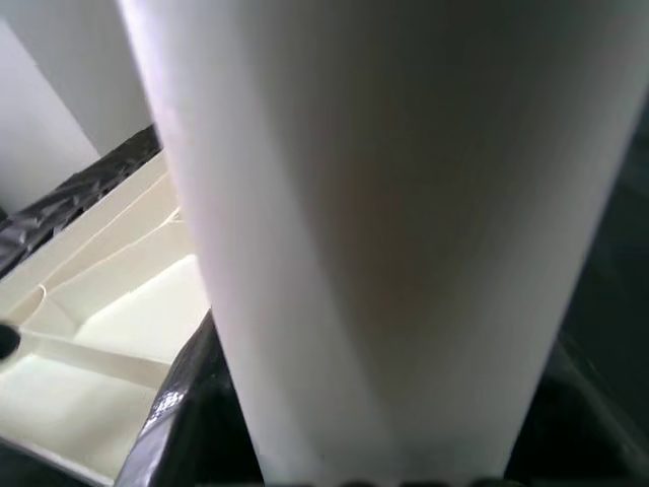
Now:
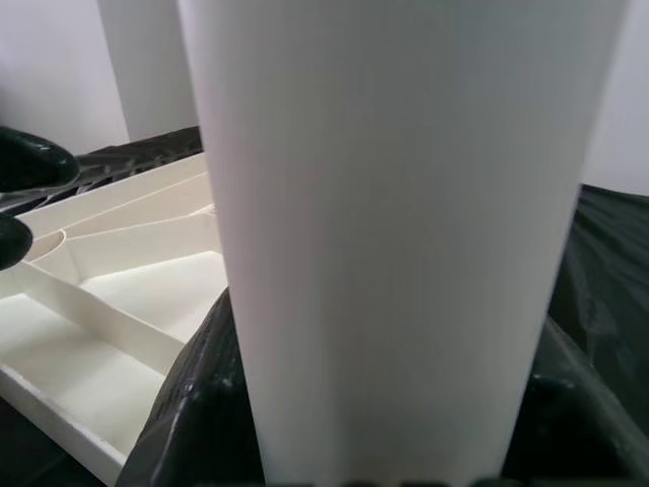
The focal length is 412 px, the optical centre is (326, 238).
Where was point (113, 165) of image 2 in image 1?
[80, 194]
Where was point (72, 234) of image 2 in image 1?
[53, 285]
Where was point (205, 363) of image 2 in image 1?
on the gripper
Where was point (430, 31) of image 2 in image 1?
out of view
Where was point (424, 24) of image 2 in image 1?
out of view
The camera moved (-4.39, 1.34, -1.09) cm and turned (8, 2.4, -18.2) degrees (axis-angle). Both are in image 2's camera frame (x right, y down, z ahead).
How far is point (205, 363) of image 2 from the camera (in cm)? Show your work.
In image 1: it moves with the camera, so can't triangulate
Depth by eye ≈ 6.0 cm
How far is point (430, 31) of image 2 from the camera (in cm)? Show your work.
In image 1: out of view, so can't triangulate
Depth by eye ≈ 4.4 cm
